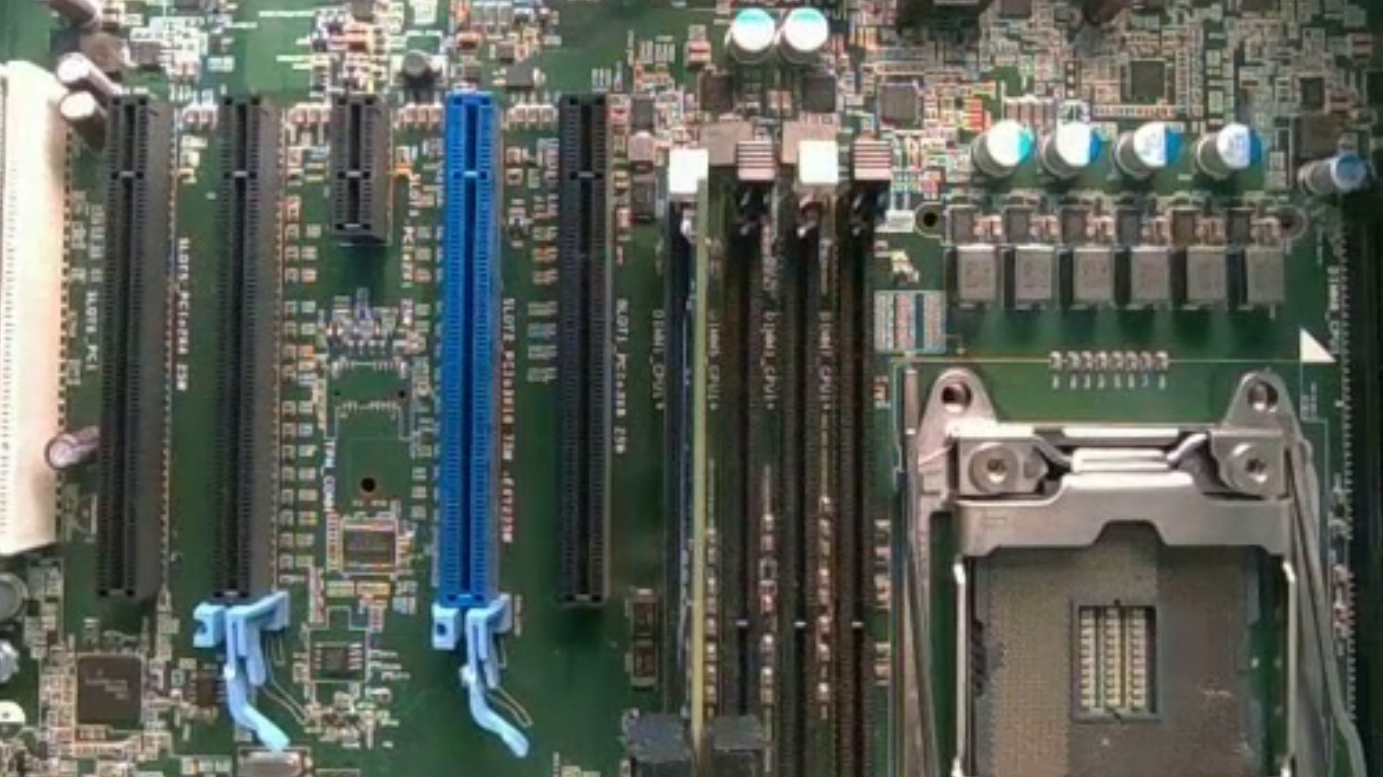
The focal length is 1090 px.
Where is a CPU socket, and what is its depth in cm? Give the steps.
Location: (1132, 634)
Edges: (957, 661), (1297, 654)
Span in pixels = √((1297 - 957)² + (661 - 654)²) = 340 px
Actual span ≈ 6.1 cm
Distance from the camera = focal length · actual span / span in pixels = 1090 · 6.1 / 340 = 19.6 cm
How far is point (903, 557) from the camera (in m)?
0.196
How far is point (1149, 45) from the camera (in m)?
0.202
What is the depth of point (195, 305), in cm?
20.1
